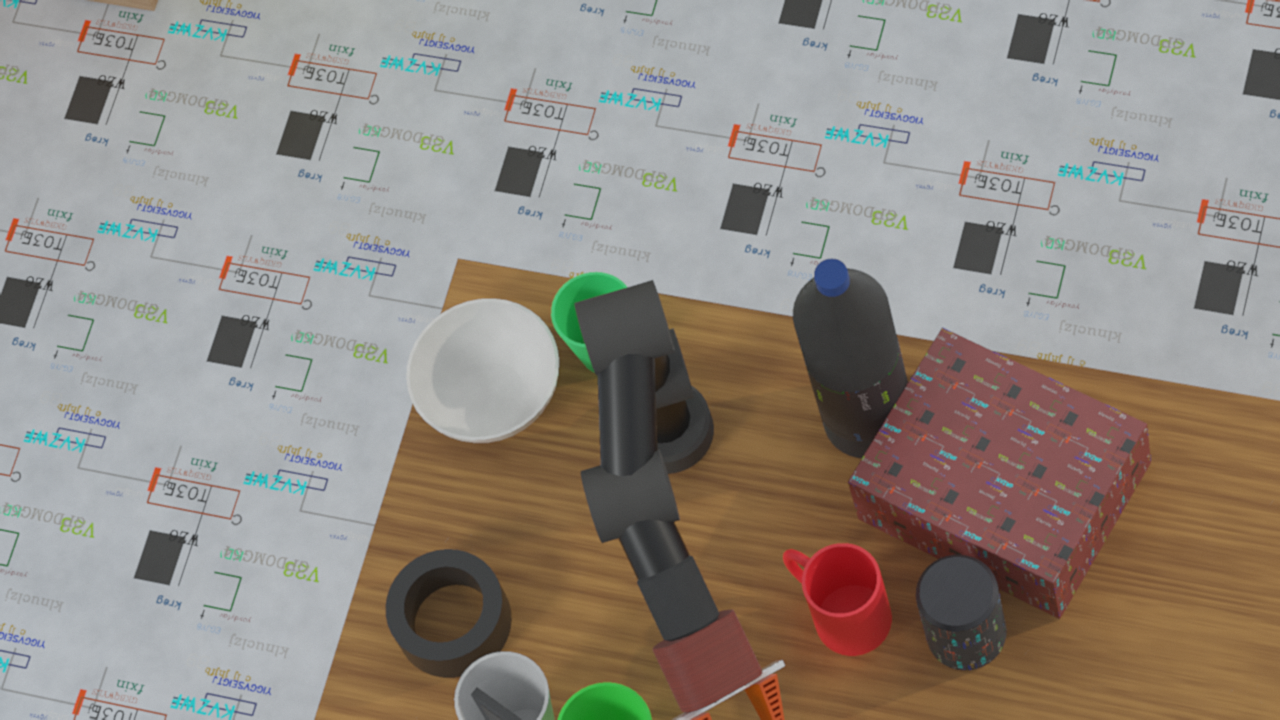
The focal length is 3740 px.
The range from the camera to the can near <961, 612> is 3.35 metres.
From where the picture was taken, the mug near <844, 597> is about 3.49 metres away.
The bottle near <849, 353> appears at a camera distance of 3.34 metres.
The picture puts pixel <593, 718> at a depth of 3.42 metres.
